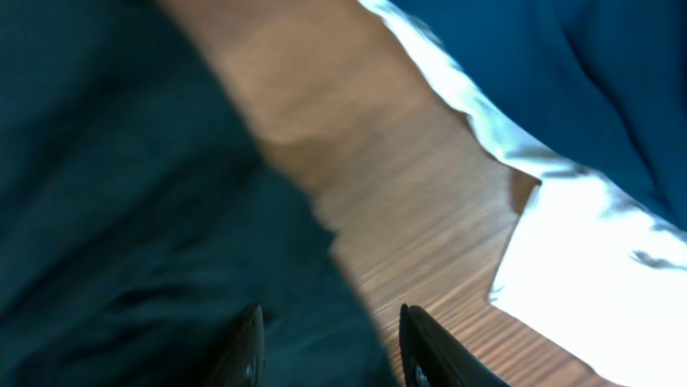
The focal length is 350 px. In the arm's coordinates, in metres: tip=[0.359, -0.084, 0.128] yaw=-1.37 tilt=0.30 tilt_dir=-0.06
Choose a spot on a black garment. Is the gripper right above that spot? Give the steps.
Black garment: pixel (161, 234)
Spot straight below the gripper: (324, 214)
Offset right in the picture ≈ -0.109 m
Offset up in the picture ≈ -0.013 m
Picture right, in the arm's axes = (cos(yaw), sin(yaw)) = (cos(-1.37), sin(-1.37)) = (0.199, -0.980)
Picture up, in the arm's axes = (-sin(yaw), cos(yaw)) = (0.980, 0.199)
Move = offset right × picture right + offset up × picture up = -0.109 × (0.199, -0.980) + (-0.013) × (0.980, 0.199) = (-0.034, 0.104) m
Goal = tip + move = (0.359, -0.084) + (-0.034, 0.104) = (0.325, 0.020) m
Distance to move = √((-0.034)² + 0.104²) = 0.109 m
Lined up (within 0.02 m)? 0.109 ≥ 0.02, so no
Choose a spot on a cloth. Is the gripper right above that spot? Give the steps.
Cloth: pixel (590, 283)
Spot straight below the gripper: (324, 214)
Offset right in the picture ≈ 0.191 m
Offset up in the picture ≈ -0.051 m
Picture right, in the arm's axes = (cos(yaw), sin(yaw)) = (cos(-1.37), sin(-1.37)) = (0.199, -0.980)
Picture up, in the arm's axes = (-sin(yaw), cos(yaw)) = (0.980, 0.199)
Move = offset right × picture right + offset up × picture up = 0.191 × (0.199, -0.980) + (-0.051) × (0.980, 0.199) = (-0.012, -0.197) m
Goal = tip + move = (0.359, -0.084) + (-0.012, -0.197) = (0.347, -0.281) m
Distance to move = √((-0.012)² + (-0.197)²) = 0.197 m
Lined up (within 0.02 m)? 0.197 ≥ 0.02, so no
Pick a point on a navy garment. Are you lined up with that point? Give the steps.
Navy garment: pixel (573, 62)
Spot straight below the gripper: (324, 214)
Offset right in the picture ≈ 0.133 m
Offset up in the picture ≈ 0.091 m
Picture right, in the arm's axes = (cos(yaw), sin(yaw)) = (cos(-1.37), sin(-1.37)) = (0.199, -0.980)
Picture up, in the arm's axes = (-sin(yaw), cos(yaw)) = (0.980, 0.199)
Move = offset right × picture right + offset up × picture up = 0.133 × (0.199, -0.980) + 0.091 × (0.980, 0.199) = (0.116, -0.112) m
Goal = tip + move = (0.359, -0.084) + (0.116, -0.112) = (0.475, -0.196) m
Distance to move = √(0.116² + (-0.112)²) = 0.161 m
Lined up (within 0.02 m)? 0.161 ≥ 0.02, so no
